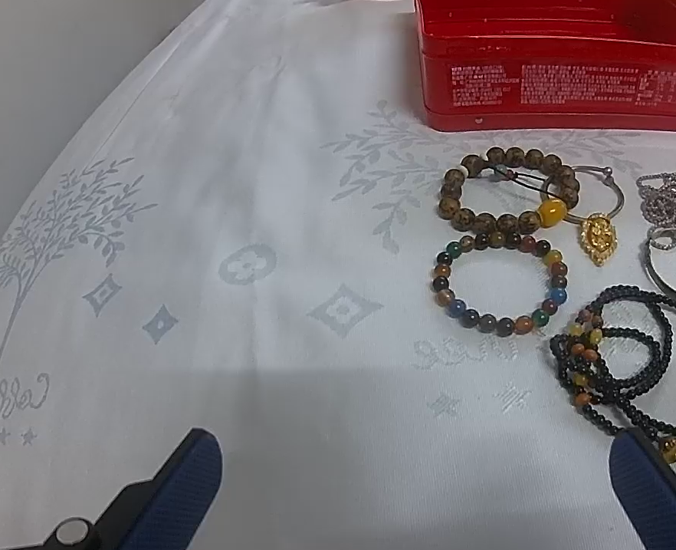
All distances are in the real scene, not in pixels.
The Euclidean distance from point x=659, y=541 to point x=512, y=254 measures 171mm.
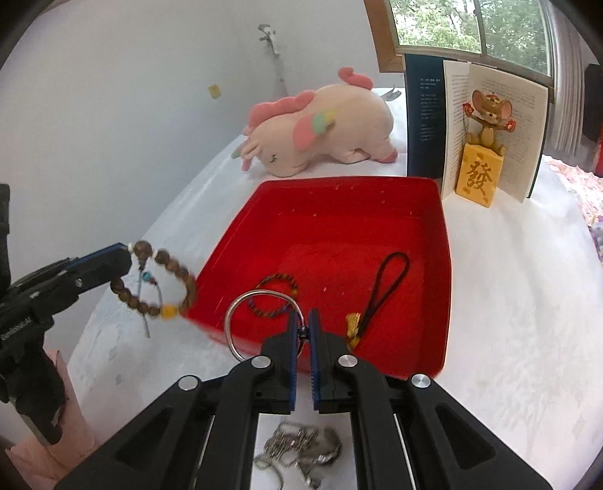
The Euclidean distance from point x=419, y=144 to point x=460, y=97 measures 103mm.
